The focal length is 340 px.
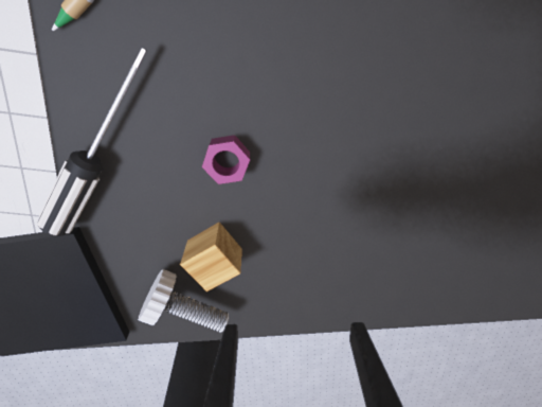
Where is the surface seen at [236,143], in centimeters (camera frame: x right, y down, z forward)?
(-2.1, -3.6, 20.4)

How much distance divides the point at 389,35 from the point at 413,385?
216.9 cm

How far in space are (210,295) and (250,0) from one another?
0.685ft

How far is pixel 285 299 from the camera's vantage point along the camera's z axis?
11.07 inches

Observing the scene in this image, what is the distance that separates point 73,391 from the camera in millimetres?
1809

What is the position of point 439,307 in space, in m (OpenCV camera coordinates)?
(0.146, 0.090, 0.293)

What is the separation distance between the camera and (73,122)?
20.5cm

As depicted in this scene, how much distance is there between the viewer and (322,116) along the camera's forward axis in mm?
210

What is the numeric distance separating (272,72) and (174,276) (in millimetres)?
156

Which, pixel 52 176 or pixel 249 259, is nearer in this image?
pixel 52 176

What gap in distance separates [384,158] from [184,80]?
13.5cm

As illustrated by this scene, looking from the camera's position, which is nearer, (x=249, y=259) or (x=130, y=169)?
(x=130, y=169)

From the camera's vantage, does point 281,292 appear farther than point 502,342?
No

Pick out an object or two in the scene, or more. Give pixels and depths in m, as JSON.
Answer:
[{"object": "nut", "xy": [221, 171], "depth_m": 0.216}, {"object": "tile", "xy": [54, 296], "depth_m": 0.256}, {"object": "bolt", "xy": [179, 305], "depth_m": 0.248}, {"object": "cube", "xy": [212, 257], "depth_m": 0.222}, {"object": "screwdriver", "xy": [79, 175], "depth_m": 0.199}]

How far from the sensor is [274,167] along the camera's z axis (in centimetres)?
22.5

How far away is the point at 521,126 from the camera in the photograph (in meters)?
0.22

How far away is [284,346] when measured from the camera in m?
1.70

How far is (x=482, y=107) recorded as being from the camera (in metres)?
0.21
